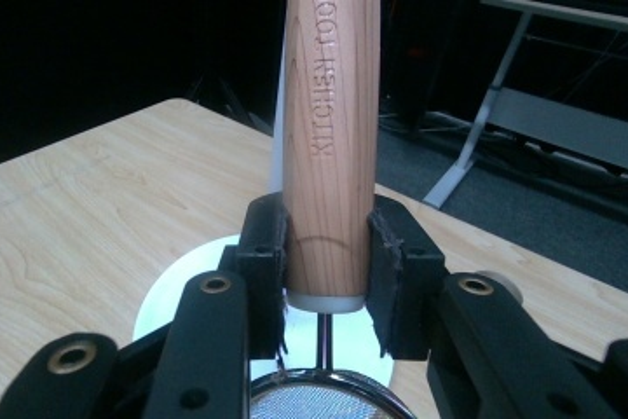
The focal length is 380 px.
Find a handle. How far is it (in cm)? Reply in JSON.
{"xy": [334, 28], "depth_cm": 8.9}
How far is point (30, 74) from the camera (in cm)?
114.5
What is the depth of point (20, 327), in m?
0.303
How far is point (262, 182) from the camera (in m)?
0.482
